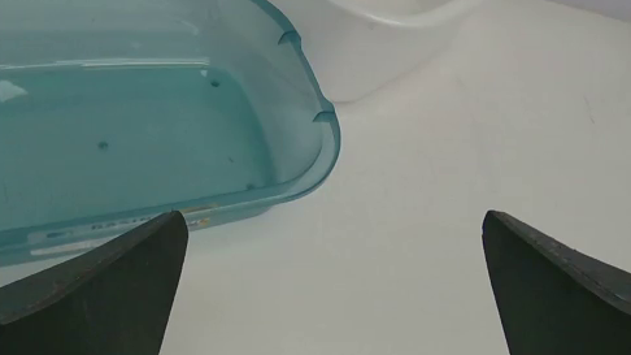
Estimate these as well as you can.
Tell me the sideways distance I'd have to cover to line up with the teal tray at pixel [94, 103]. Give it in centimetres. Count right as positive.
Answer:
-21.5
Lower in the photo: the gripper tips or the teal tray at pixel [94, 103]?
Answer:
the gripper tips
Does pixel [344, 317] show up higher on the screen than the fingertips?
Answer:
no
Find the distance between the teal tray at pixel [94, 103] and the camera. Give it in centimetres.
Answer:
48.6
